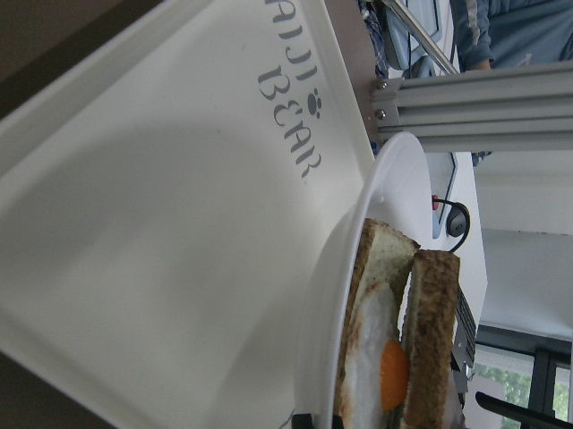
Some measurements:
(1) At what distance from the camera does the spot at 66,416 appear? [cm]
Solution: 16.6 cm
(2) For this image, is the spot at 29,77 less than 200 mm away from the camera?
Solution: Yep
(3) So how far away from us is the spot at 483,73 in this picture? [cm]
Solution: 32.6 cm
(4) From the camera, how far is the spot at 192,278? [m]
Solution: 0.215 m
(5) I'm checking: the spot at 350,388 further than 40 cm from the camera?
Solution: Nope
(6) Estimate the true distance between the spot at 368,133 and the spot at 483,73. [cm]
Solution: 10.0 cm
